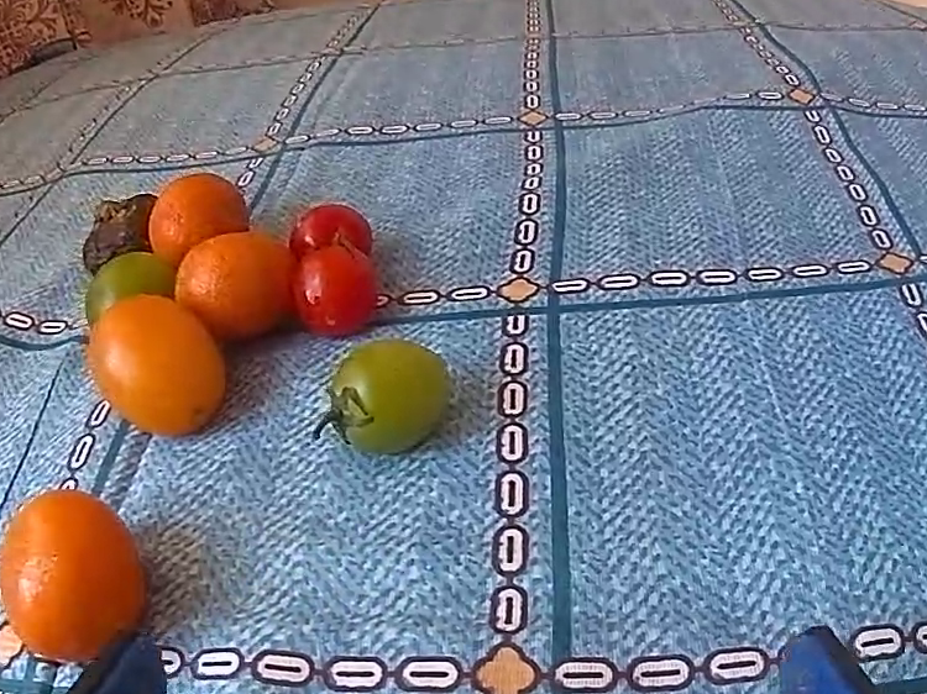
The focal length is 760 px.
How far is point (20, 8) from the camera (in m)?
0.57
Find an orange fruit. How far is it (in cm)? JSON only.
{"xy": [72, 571], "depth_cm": 14.8}
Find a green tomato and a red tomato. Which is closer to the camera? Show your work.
Green tomato: pixel (394, 387), depth ≈ 18.4 cm
Red tomato: pixel (325, 225), depth ≈ 23.9 cm
Comparison: 18.4 < 23.9
Answer: green tomato
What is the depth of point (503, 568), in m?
0.17
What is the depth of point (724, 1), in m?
0.44
